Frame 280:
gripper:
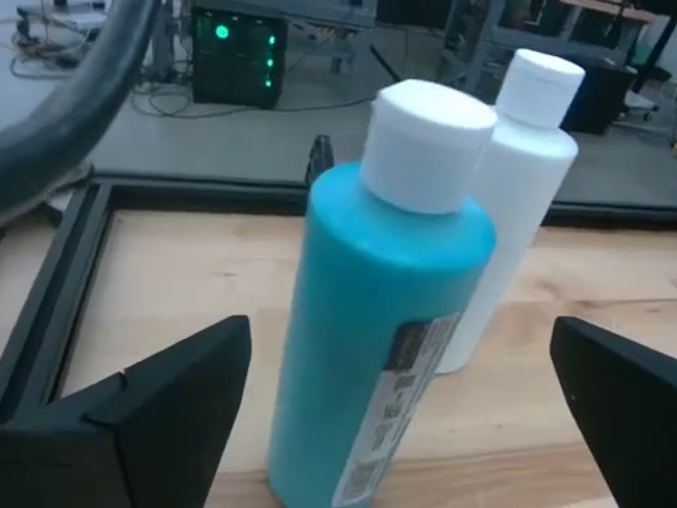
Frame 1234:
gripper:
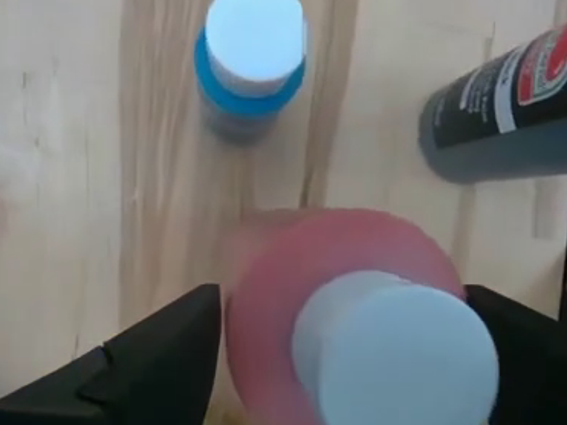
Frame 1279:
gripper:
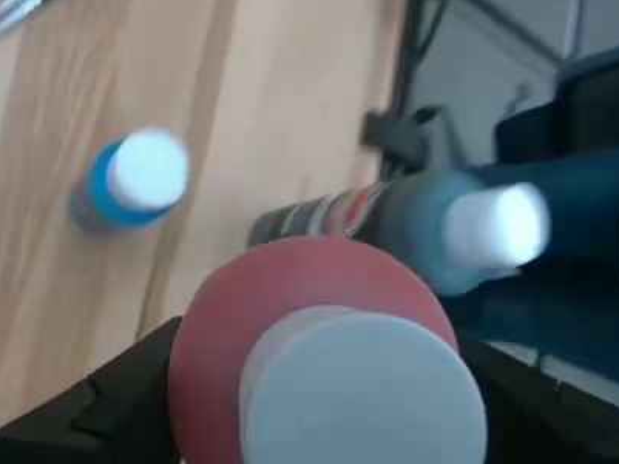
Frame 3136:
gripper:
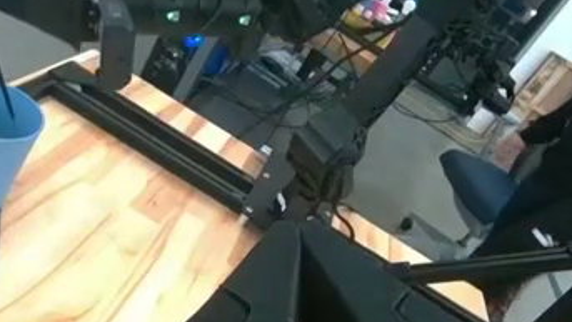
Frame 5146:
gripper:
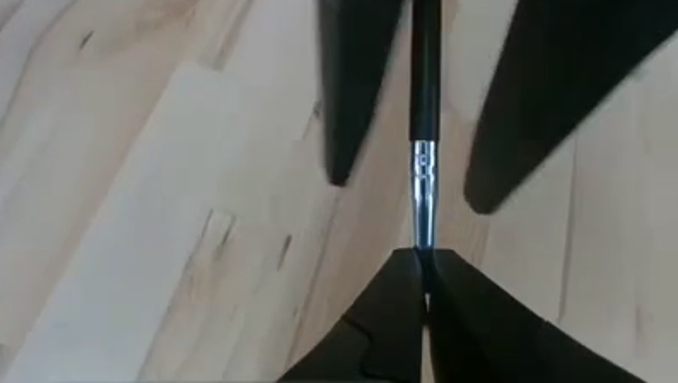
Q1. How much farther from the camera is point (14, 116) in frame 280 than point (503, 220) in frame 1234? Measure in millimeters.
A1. 1894 mm

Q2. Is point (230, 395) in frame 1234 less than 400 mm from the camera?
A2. yes

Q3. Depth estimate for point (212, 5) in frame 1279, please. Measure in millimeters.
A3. approximately 298 mm

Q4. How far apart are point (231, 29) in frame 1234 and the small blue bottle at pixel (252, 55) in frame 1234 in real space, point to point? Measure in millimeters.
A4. approximately 8 mm

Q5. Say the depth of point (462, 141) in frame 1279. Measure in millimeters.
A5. approximately 1594 mm

